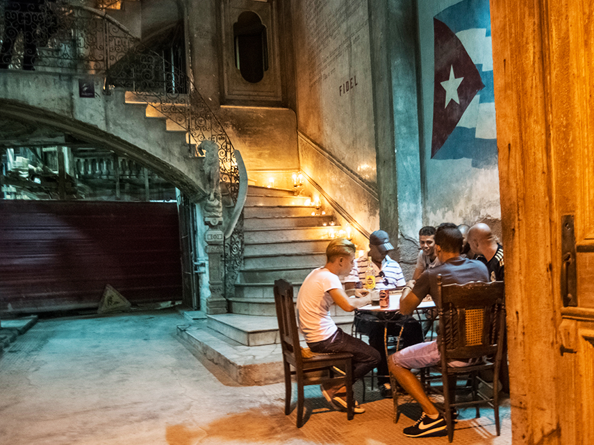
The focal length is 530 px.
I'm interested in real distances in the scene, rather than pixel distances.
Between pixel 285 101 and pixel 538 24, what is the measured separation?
10830 millimetres

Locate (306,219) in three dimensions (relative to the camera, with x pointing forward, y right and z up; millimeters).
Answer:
(9721, 185, 63)

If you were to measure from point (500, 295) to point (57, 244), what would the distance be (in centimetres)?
1153

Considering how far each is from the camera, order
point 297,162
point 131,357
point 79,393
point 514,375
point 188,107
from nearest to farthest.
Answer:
point 514,375 < point 79,393 < point 131,357 < point 188,107 < point 297,162

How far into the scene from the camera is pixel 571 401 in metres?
1.92

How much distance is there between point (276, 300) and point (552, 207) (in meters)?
2.71

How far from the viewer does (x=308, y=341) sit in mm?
4200

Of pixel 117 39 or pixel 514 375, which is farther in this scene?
pixel 117 39

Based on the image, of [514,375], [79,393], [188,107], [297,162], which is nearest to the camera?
[514,375]

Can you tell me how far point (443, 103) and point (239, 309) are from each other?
13.5ft

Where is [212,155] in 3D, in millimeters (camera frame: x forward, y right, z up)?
(8503, -1342, 1080)

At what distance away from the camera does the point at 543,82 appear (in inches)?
78.2

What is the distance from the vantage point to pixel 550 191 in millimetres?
1974

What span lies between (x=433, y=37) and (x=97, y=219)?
31.2ft

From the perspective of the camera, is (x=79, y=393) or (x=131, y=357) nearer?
(x=79, y=393)

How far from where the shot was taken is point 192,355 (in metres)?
7.15

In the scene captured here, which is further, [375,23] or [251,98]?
[251,98]

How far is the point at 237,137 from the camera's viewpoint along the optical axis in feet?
39.1

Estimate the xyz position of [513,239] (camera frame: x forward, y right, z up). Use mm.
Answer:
(2113, 888, -69)

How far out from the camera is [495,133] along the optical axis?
573 cm

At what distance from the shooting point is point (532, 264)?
80.4 inches

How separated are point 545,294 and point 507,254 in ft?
0.74

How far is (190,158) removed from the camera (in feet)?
28.9
